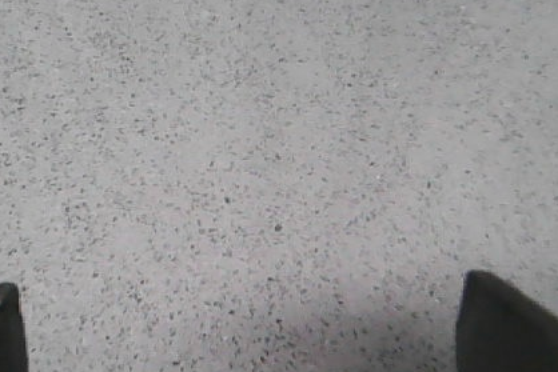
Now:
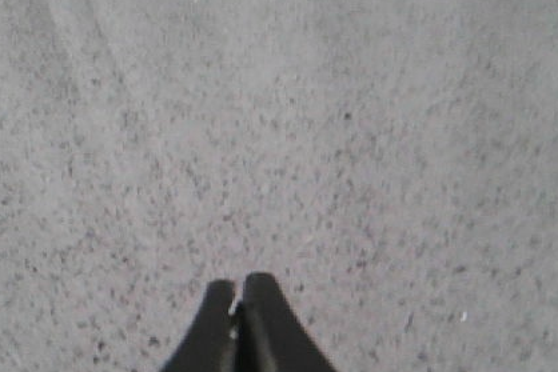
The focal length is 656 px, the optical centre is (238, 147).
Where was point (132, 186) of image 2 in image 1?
[87, 315]
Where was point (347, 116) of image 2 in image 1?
[277, 228]
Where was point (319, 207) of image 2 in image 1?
[254, 352]
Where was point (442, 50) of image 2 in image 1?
[363, 135]
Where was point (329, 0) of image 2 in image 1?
[259, 33]
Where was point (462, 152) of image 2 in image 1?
[372, 287]
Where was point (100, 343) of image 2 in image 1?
out of view
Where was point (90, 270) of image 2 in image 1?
out of view
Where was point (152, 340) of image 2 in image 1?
out of view
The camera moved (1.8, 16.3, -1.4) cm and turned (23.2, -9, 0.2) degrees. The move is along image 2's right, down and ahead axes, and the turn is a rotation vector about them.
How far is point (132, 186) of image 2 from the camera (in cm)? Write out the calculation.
In image 1: (87, 315)
Lens distortion: small
Without the rotation = (87, 315) rotated by (-23.2, 9, -0.2) degrees = (174, 642)
Disparity in y = 642 - 186 = 456 px
Pixels from centre = 642 - 147 = 495 px
Depth = (focal length * move down - pixels from centre * move ahead) / disparity = (656 * 16.3 - 495 * (-1.4)) / 456 = (10692.8 - (-693)) / 456 = 11385.8 / 456 = 25.0 cm
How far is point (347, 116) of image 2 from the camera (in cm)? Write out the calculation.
In image 1: (277, 228)
Lens distortion: small
Without the rotation = (277, 228) rotated by (-23.2, 9, -0.2) degrees = (399, 536)
Disparity in y = 536 - 116 = 420 px
Pixels from centre = 536 - 147 = 389 px
Depth = (focal length * move down - pixels from centre * move ahead) / disparity = (656 * 16.3 - 389 * (-1.4)) / 420 = (10692.8 - (-544.6)) / 420 = 11237.4 / 420 = 26.8 cm
